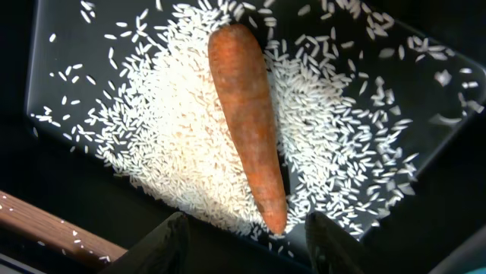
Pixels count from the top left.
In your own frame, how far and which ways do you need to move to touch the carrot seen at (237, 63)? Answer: Left: 0.3 centimeters, then up: 5.3 centimeters, then forward: 4.5 centimeters
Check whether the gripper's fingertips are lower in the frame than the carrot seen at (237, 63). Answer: Yes
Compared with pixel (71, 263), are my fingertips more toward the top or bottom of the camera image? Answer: Top
